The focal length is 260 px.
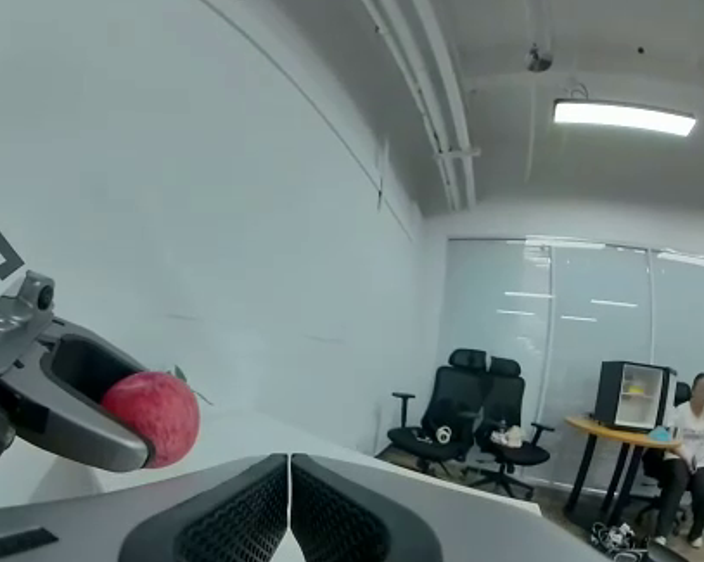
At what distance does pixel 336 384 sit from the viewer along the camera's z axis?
1356 mm

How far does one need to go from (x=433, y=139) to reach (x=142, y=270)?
205.8 cm

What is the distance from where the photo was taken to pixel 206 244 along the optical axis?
2.275ft

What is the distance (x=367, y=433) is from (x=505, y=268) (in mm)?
2003

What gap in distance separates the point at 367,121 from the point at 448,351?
210.3 centimetres

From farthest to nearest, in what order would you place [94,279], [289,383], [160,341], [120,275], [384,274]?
[384,274]
[289,383]
[160,341]
[120,275]
[94,279]

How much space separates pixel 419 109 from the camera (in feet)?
5.462

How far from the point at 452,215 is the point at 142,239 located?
285.8 cm

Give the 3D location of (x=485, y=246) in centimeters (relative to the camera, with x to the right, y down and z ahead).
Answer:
(134.9, -37.1, 262.2)

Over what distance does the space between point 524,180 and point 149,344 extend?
3317 millimetres

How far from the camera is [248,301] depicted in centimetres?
82.7

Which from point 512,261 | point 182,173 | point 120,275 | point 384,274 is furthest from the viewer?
point 512,261

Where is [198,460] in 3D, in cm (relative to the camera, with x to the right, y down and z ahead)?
(-31.4, 37.4, 40.3)

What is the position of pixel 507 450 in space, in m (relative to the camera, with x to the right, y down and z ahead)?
(1.256, 1.227, 1.659)

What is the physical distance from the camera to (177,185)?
0.611m

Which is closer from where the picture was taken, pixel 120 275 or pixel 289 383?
pixel 120 275

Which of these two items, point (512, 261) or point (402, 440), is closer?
point (402, 440)

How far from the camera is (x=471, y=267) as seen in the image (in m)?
2.637

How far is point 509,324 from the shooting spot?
235.1cm

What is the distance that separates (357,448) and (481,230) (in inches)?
93.29

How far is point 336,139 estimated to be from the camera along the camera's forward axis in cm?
132.8

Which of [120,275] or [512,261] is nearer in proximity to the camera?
[120,275]

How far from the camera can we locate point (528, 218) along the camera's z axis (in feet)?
8.179
